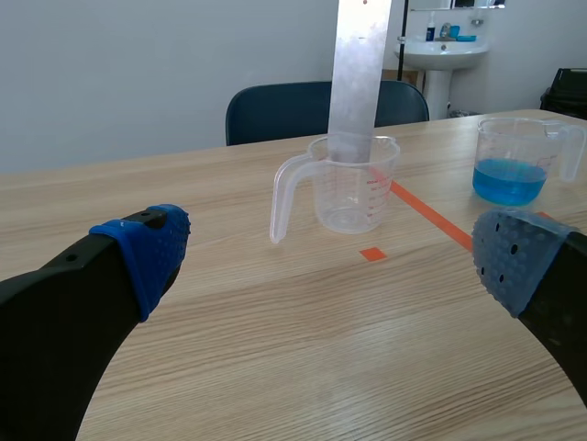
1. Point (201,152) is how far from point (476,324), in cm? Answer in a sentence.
Measured point to point, point (476,324) and point (201,152) are 51.8 centimetres apart.
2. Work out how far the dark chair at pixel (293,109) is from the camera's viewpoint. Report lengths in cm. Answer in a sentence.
The dark chair at pixel (293,109) sits 76.7 centimetres from the camera.
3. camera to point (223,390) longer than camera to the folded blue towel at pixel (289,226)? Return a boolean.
I don't see a folded blue towel.
